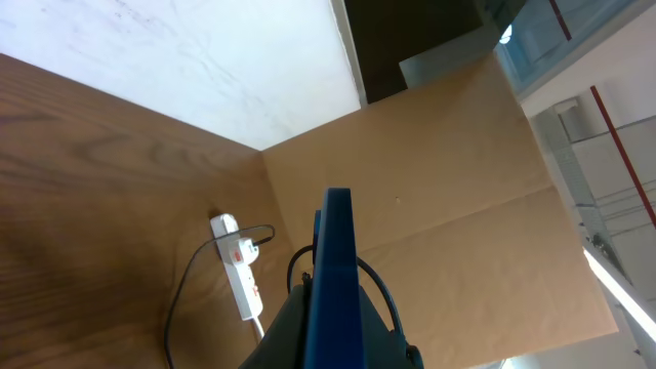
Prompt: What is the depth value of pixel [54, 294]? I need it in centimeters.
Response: 32.4

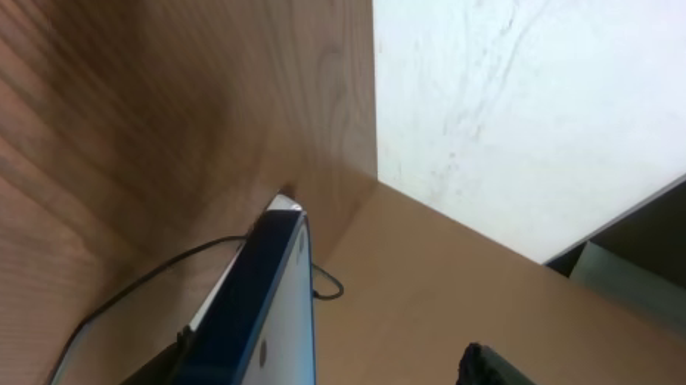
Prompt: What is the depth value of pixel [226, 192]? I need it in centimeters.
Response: 43.5

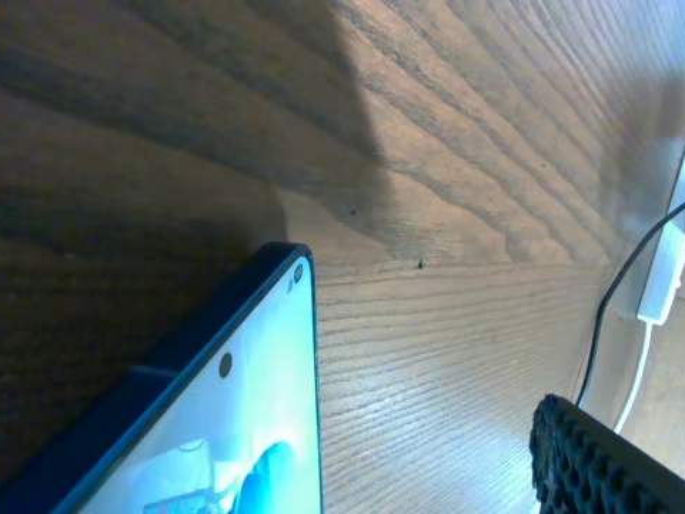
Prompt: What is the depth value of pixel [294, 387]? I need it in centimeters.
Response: 9.0

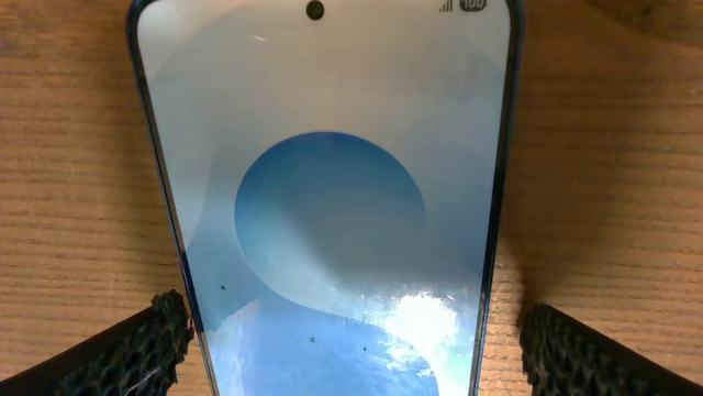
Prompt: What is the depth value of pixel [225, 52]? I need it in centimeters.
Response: 6.8

